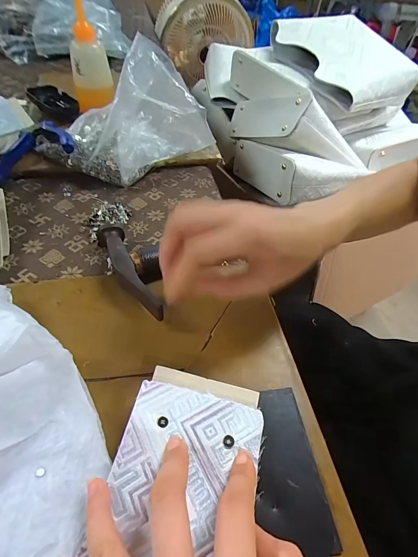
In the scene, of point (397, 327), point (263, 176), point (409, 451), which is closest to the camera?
point (409, 451)

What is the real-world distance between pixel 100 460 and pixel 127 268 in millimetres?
157

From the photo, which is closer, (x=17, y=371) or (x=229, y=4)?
(x=17, y=371)

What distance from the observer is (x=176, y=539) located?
0.139m

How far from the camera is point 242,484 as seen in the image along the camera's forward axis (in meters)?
0.174

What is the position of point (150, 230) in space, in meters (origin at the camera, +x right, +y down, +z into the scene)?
(-0.073, -0.060, 0.385)

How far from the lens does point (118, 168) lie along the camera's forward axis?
42.8 centimetres

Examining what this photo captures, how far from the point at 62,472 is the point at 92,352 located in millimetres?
88

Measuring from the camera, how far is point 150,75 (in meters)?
0.400

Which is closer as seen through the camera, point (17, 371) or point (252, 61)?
point (17, 371)

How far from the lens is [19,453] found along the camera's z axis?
20.7 cm

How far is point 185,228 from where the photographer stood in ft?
0.746

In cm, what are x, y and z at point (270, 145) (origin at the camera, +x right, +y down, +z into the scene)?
(13.2, -28.8, 67.1)

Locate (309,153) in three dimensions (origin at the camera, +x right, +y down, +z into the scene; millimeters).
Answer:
(205, -254, 631)

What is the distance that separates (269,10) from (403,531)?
2.921m

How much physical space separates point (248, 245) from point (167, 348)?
0.381 ft

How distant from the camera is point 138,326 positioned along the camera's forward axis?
0.276 meters

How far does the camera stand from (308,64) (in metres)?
0.736

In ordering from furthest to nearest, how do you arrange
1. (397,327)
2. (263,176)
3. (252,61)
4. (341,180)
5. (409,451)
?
(397,327), (252,61), (263,176), (341,180), (409,451)

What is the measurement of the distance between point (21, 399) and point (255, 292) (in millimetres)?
184

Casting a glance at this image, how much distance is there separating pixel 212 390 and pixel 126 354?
0.262ft

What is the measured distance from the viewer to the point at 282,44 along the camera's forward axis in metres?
0.725
